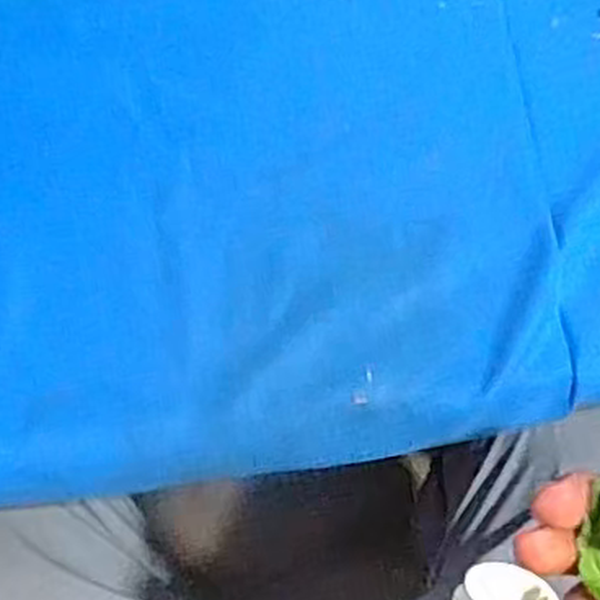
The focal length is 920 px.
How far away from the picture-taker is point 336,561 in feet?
3.31

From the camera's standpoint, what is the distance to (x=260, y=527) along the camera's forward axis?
103.8 cm

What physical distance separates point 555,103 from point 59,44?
0.977 feet

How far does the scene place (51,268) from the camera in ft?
1.60

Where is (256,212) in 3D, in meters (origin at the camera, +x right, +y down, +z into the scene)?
(-0.023, -0.047, 0.496)

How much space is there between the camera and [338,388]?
17.20 inches

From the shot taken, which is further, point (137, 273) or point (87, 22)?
point (87, 22)

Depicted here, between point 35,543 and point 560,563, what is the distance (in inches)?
13.36

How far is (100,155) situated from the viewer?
20.57 inches

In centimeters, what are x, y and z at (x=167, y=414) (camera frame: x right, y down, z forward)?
(-6.4, 5.5, 43.7)

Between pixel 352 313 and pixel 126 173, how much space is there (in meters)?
0.16

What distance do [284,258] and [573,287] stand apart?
0.15 m

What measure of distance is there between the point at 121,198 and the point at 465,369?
0.21 m

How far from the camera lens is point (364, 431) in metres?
0.43

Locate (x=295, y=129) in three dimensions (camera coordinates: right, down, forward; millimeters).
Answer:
(-2, -97, 526)

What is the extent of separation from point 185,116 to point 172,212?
6.8 centimetres

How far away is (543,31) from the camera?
552 mm

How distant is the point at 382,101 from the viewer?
533mm

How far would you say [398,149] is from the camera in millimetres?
515
